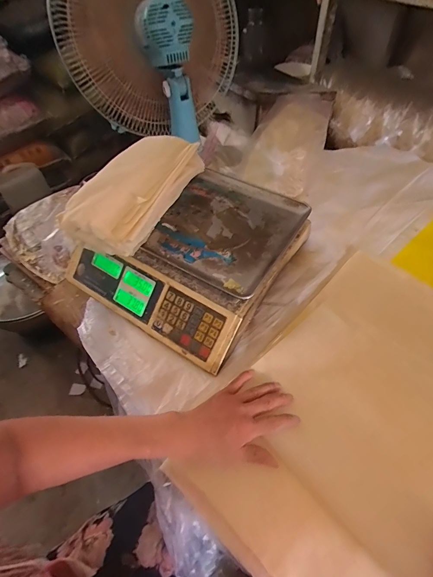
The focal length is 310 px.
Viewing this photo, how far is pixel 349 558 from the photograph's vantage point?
1.111 ft

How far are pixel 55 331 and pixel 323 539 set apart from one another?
1.031 metres

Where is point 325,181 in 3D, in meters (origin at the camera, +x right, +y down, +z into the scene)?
(0.249, -0.245, 0.716)

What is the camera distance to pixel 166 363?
487mm

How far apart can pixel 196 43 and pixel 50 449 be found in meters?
0.921

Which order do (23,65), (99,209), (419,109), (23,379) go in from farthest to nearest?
(23,65) > (23,379) > (419,109) > (99,209)

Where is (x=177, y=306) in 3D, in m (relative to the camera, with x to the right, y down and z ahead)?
(-0.061, 0.029, 0.485)

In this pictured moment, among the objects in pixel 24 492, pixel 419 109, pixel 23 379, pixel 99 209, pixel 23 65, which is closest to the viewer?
pixel 24 492

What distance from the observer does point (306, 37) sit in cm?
139.1

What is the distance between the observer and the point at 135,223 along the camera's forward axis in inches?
17.18

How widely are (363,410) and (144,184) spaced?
0.458 metres

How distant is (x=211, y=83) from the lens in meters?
0.821

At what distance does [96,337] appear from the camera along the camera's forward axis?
0.527m

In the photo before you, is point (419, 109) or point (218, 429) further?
point (419, 109)

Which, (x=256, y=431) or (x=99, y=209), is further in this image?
(x=99, y=209)

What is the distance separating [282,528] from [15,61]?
1.729 m

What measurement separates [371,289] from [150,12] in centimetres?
65.1

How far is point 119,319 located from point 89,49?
1.992 feet

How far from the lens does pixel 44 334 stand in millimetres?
1109

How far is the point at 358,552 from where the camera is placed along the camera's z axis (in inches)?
13.35

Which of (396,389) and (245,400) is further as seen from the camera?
(396,389)

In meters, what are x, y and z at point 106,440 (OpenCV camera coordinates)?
(-0.126, 0.174, 0.357)

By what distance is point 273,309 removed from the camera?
540 mm
